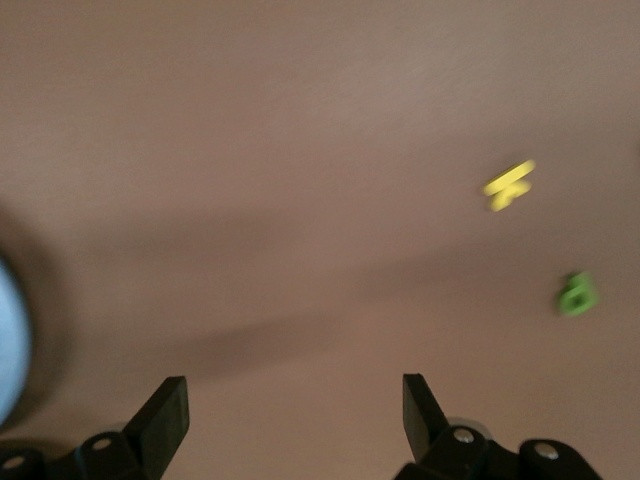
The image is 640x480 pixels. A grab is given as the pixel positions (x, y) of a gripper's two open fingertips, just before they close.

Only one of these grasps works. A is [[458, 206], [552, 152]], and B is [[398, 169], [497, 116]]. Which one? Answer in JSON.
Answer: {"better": "A", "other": "misses"}

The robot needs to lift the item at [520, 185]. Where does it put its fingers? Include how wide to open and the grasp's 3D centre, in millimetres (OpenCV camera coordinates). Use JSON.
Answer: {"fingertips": [[494, 159], [519, 207]], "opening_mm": 43, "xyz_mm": [137, -43, 285]}

